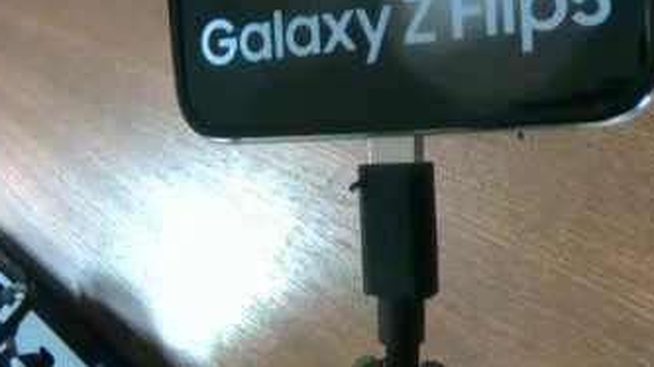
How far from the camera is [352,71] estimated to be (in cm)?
8.0

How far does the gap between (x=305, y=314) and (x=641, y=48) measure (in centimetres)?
25.2

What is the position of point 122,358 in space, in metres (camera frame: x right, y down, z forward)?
(-0.111, 0.096, 0.373)

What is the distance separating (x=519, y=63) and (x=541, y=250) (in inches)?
6.96

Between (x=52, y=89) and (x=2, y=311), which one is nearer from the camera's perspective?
(x=2, y=311)

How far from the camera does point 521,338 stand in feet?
0.770

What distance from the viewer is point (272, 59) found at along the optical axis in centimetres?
8.5

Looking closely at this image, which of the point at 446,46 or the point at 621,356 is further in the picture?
the point at 621,356

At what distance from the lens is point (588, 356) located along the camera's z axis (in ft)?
0.719

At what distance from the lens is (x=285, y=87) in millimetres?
85

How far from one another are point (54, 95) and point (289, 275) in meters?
0.228

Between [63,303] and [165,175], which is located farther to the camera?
[63,303]

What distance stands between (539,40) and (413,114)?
0.017m

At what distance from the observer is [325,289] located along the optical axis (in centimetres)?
29.3

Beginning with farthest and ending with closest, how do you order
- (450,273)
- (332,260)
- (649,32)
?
(332,260) > (450,273) > (649,32)

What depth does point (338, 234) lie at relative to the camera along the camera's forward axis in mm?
290

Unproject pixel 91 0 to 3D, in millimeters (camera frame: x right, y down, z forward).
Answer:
(-146, -115, 417)

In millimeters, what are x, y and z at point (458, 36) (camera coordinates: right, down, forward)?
(15, -17, 72)

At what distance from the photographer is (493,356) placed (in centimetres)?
24.1

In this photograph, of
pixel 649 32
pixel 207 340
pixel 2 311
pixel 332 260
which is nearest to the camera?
pixel 649 32

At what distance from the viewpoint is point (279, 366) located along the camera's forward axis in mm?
307

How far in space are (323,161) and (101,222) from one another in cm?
16.8
